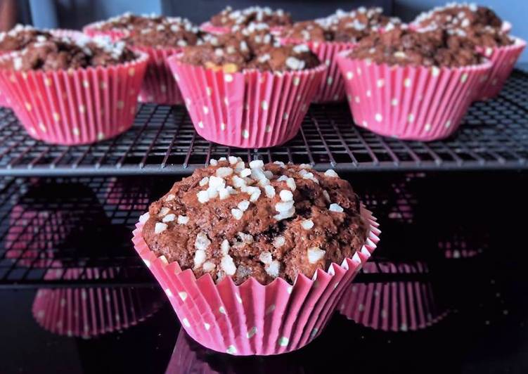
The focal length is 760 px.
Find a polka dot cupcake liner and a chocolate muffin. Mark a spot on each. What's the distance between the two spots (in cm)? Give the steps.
Polka dot cupcake liner: at (255, 302), depth ≈ 22.0 cm
Chocolate muffin: at (256, 222), depth ≈ 22.4 cm
Gap in the image plane ≈ 2.3 cm
Depth gap = 22.4 - 22.0 = 0.4 cm
Total distance = sqrt(gap in the image plane^2 + depth gap^2) = sqrt(2.3^2 + 0.4^2) = 2.3 cm
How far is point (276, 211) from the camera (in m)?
0.225
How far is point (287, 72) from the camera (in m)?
0.301
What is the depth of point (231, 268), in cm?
21.6
